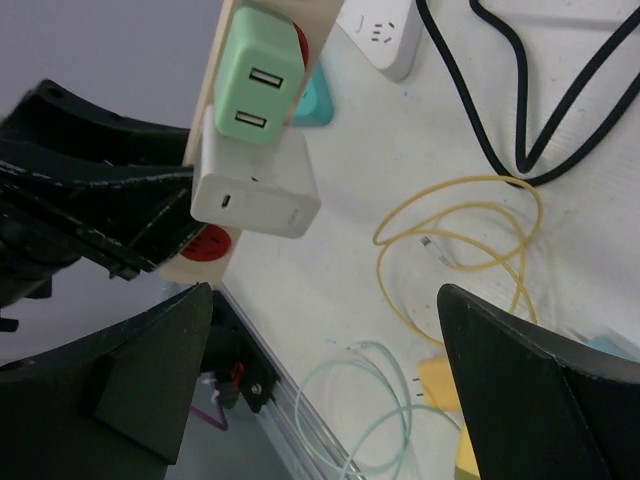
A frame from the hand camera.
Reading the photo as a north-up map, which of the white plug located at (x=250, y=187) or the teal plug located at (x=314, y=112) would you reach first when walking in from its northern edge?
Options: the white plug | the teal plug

the teal plug

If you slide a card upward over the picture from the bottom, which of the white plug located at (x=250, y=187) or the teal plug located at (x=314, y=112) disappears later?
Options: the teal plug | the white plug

the teal plug

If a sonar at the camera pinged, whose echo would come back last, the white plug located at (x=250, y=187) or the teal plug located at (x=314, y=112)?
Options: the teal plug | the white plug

the teal plug

